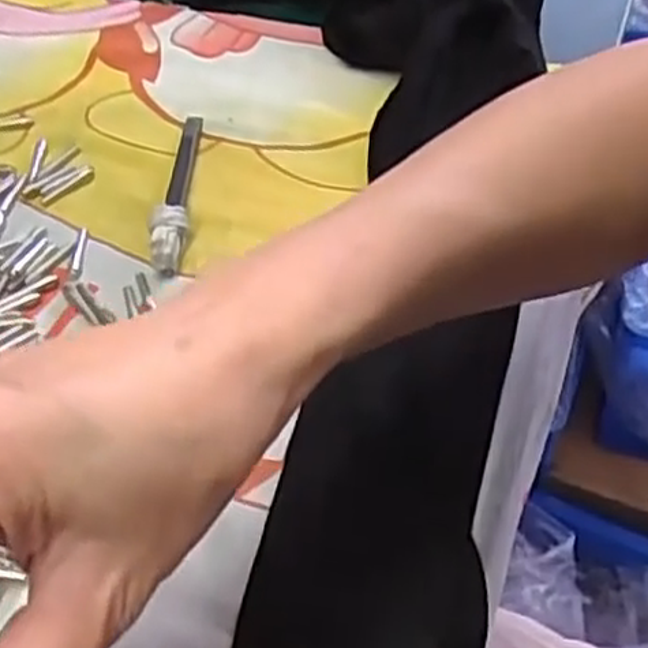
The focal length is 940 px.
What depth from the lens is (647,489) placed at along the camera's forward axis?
1062 millimetres

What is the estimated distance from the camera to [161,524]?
193mm

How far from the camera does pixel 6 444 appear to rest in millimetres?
175

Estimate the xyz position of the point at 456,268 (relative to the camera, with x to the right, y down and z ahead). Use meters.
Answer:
(0.034, -0.015, 0.250)

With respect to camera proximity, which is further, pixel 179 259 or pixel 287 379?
pixel 179 259

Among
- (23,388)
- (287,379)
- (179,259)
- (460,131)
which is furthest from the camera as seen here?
(179,259)

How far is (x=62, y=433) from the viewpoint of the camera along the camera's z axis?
0.591 feet

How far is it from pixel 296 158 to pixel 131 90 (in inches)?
4.41

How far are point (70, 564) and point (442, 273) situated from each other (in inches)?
4.60

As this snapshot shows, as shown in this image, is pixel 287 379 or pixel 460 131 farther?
pixel 460 131

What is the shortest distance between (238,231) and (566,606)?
2.061 feet

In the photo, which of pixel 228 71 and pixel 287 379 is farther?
pixel 228 71

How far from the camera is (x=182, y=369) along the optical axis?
0.655 feet

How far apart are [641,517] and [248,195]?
770 millimetres

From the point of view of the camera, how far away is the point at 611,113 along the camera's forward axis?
0.906 ft

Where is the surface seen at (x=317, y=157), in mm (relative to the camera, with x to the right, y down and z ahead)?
(-3, -78, 435)

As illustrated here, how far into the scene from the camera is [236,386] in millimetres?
203

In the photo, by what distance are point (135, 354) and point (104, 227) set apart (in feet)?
0.758

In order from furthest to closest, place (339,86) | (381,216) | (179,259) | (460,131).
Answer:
(339,86)
(179,259)
(460,131)
(381,216)

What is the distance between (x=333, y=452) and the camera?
1.073 ft

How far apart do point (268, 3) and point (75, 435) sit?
0.407 meters

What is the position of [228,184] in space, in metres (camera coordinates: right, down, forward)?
(-0.044, -0.065, 0.428)

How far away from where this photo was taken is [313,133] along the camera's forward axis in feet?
1.462
